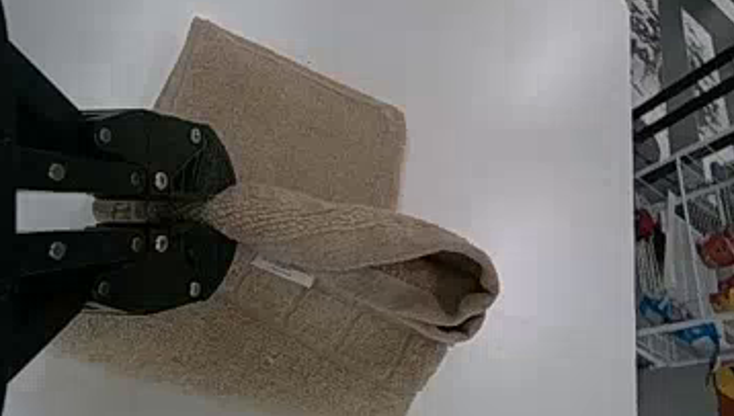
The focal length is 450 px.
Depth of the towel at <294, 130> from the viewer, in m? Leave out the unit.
0.333
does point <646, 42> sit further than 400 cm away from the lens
No
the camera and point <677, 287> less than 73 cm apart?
No
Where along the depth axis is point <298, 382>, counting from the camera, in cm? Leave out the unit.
26.3
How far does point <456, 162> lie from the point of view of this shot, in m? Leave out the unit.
0.417
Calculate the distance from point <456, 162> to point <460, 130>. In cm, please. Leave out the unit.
4.2
